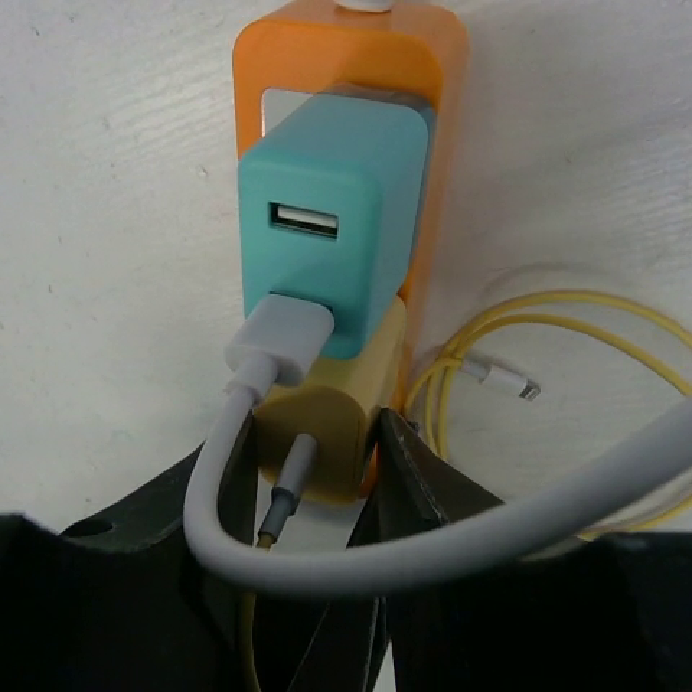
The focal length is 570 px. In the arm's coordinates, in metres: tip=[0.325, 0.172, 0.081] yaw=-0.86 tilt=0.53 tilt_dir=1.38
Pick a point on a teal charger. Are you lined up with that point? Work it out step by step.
Teal charger: pixel (332, 180)
Spot straight below the gripper: (317, 423)
Offset right in the image ≈ 0.011 m
Offset up in the image ≈ 0.066 m
Image right, in the arm's axes = (cos(yaw), sin(yaw)) = (cos(-0.86), sin(-0.86)) = (0.652, -0.758)
Image up, in the arm's axes = (-sin(yaw), cos(yaw)) = (0.758, 0.652)
Move = offset right × image right + offset up × image up = 0.011 × (0.652, -0.758) + 0.066 × (0.758, 0.652) = (0.057, 0.035) m
New position = tip + move = (0.325, 0.172) + (0.057, 0.035) = (0.382, 0.207) m
Distance to move = √(0.057² + 0.035²) = 0.067 m
Lined up (within 0.02 m)? 0.067 ≥ 0.02, so no
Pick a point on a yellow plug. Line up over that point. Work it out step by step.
Yellow plug: pixel (342, 395)
Spot straight below the gripper: (317, 423)
Offset right in the image ≈ 0.012 m
Offset up in the image ≈ 0.021 m
Image right, in the arm's axes = (cos(yaw), sin(yaw)) = (cos(-0.86), sin(-0.86)) = (0.652, -0.758)
Image up, in the arm's axes = (-sin(yaw), cos(yaw)) = (0.758, 0.652)
Move = offset right × image right + offset up × image up = 0.012 × (0.652, -0.758) + 0.021 × (0.758, 0.652) = (0.024, 0.005) m
New position = tip + move = (0.325, 0.172) + (0.024, 0.005) = (0.349, 0.177) m
Distance to move = √(0.024² + 0.005²) = 0.025 m
Lined up before the move (within 0.02 m)? 0.025 ≥ 0.02, so no
